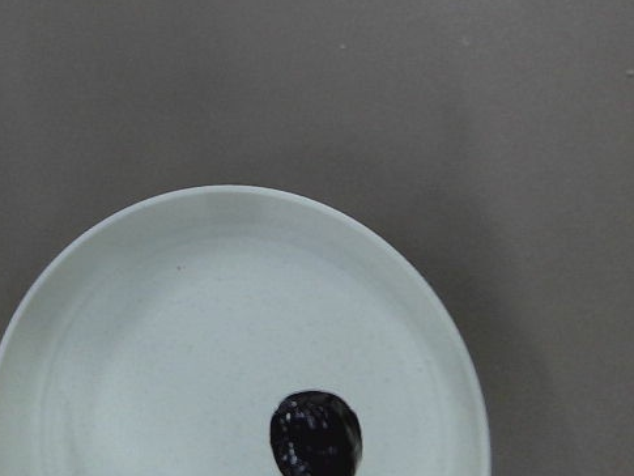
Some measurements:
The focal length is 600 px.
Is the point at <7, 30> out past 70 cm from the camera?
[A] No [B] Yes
A
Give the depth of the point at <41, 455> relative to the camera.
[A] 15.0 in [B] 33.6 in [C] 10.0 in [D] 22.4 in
C
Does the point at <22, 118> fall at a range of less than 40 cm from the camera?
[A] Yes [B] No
A
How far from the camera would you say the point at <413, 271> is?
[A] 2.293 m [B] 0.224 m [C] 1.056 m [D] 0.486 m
B
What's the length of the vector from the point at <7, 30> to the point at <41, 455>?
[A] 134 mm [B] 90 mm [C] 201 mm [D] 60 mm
C
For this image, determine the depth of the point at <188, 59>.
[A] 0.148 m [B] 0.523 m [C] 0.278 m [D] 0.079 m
C
